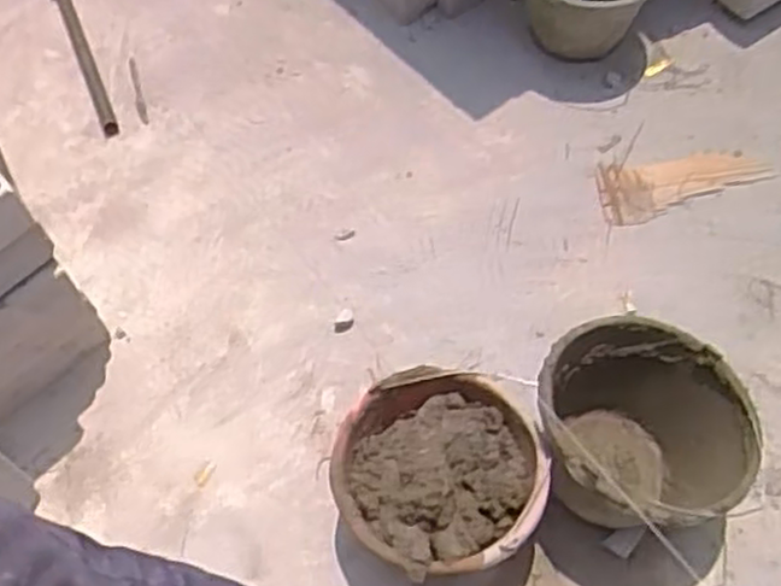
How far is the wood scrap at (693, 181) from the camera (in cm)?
139.8
